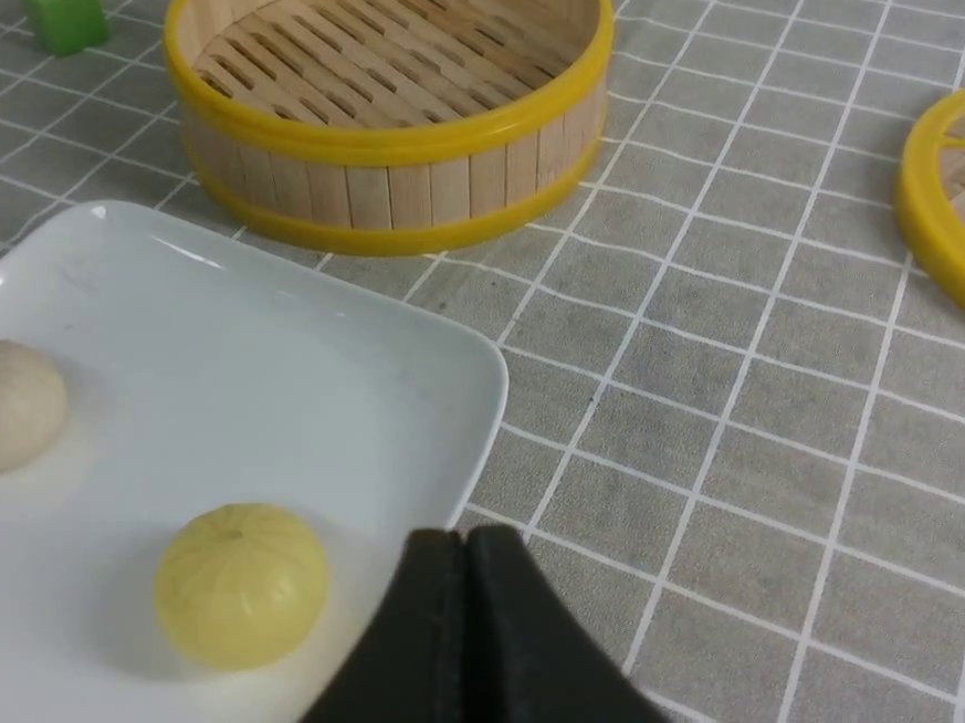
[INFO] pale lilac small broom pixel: Not in the image.
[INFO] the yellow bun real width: 5 cm.
